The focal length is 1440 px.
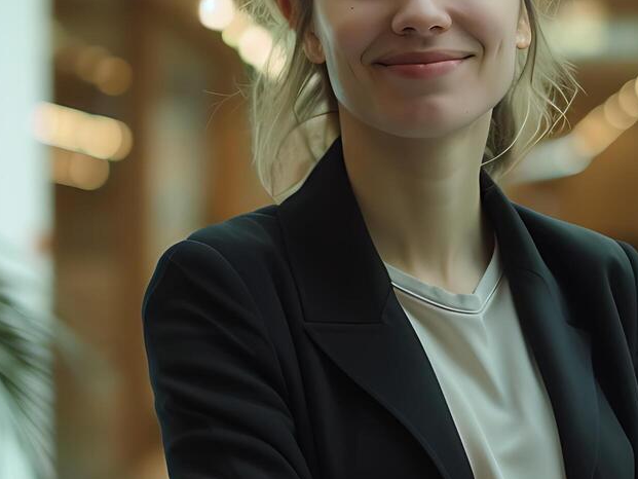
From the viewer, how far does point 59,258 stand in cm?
785

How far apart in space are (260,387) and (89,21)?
7.88 m

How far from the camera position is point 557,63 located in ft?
5.27

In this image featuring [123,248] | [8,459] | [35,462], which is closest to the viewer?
[35,462]

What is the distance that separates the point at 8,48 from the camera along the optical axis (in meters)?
6.36

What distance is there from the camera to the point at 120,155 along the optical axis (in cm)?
973

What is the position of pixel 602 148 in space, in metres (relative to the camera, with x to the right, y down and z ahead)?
(2.16, -0.69, 10.88)

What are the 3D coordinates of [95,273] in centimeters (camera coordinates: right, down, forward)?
(-136, 21, 902)

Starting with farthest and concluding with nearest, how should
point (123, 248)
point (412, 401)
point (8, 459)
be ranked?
point (123, 248) → point (8, 459) → point (412, 401)

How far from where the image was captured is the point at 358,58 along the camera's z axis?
127cm

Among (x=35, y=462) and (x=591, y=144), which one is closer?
(x=35, y=462)

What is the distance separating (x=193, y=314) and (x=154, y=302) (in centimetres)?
4

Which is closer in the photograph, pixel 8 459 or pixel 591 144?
pixel 8 459

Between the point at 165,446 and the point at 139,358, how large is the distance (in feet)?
30.6

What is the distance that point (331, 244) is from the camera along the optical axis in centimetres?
132

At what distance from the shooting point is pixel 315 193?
4.44 ft

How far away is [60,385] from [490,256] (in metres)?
6.65

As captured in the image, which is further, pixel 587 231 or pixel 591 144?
pixel 591 144

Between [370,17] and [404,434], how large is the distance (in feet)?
1.19

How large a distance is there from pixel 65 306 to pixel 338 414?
6850 millimetres

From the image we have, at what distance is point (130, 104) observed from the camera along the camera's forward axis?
1006cm

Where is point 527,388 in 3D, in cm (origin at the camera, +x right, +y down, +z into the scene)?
(19, 14, 132)

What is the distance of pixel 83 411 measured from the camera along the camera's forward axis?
8515mm
